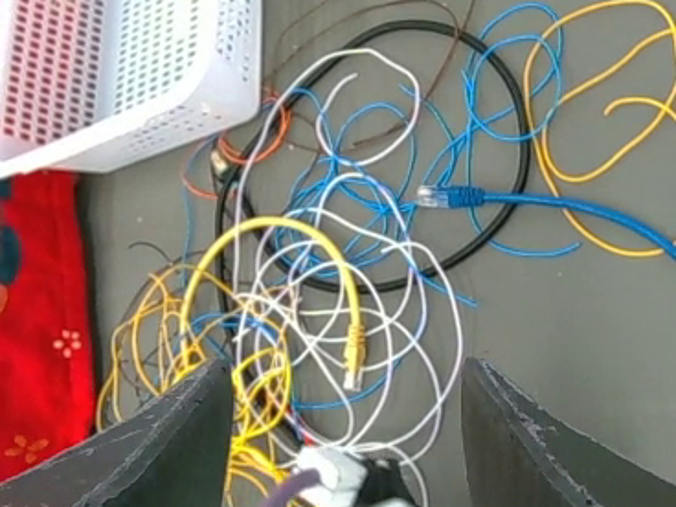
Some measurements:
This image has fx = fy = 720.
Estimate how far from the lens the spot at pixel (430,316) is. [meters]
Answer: 0.465
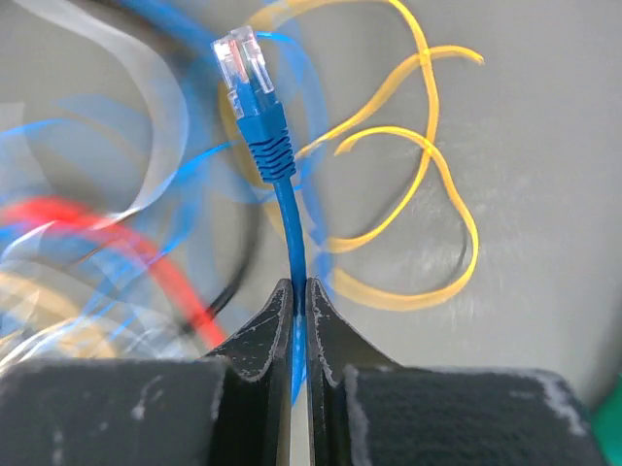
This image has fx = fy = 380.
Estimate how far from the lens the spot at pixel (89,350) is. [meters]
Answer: 0.216
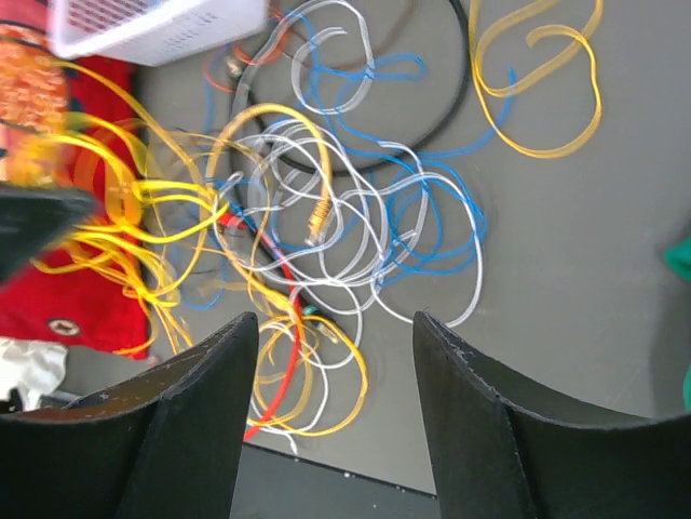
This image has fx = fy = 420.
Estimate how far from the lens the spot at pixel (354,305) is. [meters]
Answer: 0.377
